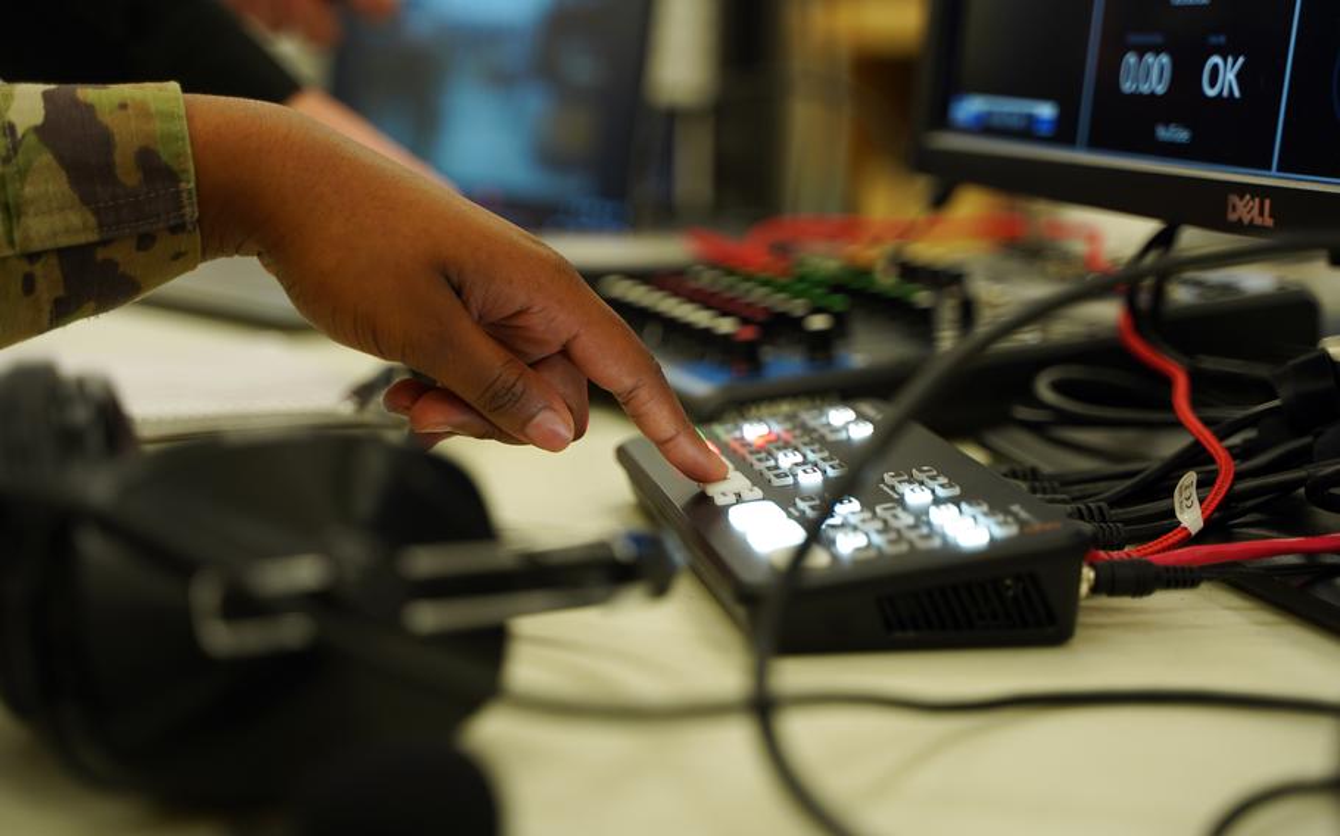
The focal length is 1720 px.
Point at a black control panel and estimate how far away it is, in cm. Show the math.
Location: (871, 537)
Edges: (619, 458), (1078, 586)
Size in pixels = √((1078 − 619)² + (586 − 458)²) = 477 px
Real size ≈ 17.0 cm
Depth = focal length × real size / size in pixels = 1720 × 17.0 / 477 = 61.3 cm
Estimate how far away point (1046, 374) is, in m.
0.84
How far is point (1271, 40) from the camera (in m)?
0.72
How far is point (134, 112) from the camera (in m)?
0.66
